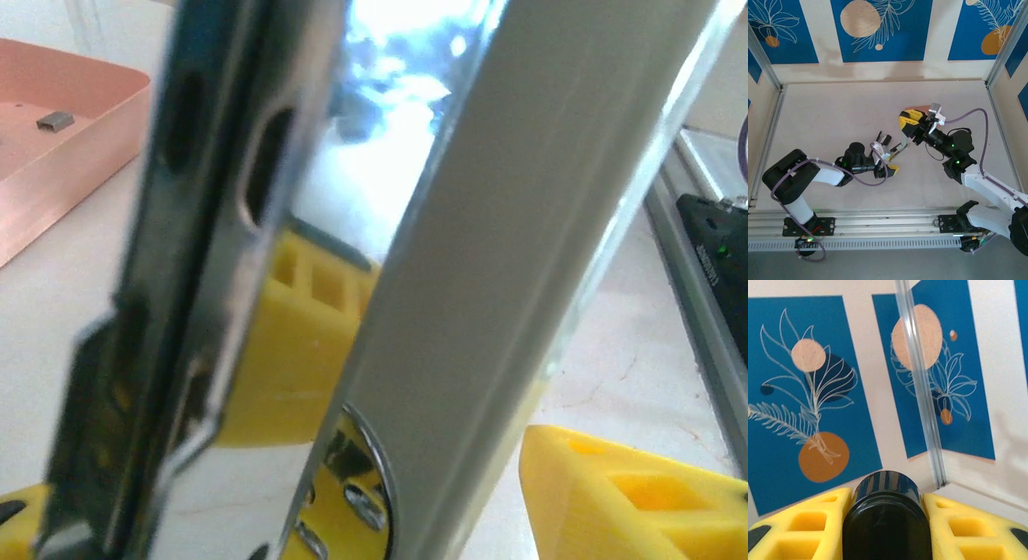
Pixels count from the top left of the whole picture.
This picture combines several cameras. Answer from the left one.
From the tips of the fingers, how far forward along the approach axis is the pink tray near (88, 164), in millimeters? 192
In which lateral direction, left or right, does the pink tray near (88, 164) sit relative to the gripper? left
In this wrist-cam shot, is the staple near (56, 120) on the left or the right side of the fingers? left
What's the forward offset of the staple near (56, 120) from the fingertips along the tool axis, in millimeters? 260
